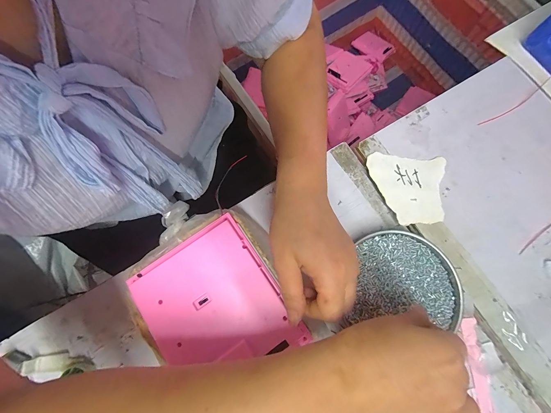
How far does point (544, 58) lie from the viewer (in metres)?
0.36

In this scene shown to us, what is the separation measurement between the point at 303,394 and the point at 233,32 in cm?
31.3

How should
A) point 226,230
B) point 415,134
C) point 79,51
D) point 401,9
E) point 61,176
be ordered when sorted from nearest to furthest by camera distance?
point 79,51, point 61,176, point 226,230, point 415,134, point 401,9

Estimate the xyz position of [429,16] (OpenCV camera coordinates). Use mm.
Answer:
(563, -695, 942)

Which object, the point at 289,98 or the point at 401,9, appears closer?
the point at 289,98

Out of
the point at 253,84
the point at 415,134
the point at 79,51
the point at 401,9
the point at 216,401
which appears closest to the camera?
the point at 216,401

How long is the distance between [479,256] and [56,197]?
440 mm

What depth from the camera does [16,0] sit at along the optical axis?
0.15 metres

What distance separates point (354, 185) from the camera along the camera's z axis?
0.34m

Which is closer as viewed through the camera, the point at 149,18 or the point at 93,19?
the point at 93,19

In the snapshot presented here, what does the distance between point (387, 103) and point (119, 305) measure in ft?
4.00

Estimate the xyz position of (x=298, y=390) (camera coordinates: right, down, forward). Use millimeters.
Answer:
(15, 116, 162)

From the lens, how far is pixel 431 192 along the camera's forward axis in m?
0.32

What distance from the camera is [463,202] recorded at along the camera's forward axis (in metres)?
0.32

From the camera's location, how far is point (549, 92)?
35.7 cm

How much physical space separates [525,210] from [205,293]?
0.39m

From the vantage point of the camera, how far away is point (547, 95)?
355 mm

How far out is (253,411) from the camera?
0.15 meters

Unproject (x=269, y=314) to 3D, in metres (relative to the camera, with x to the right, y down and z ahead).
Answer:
(-0.006, 0.106, 0.252)

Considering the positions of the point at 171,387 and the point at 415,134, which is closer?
the point at 171,387

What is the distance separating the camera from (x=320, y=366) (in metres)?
0.17

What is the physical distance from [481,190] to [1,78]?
1.484 ft

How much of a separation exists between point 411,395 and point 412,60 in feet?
4.22
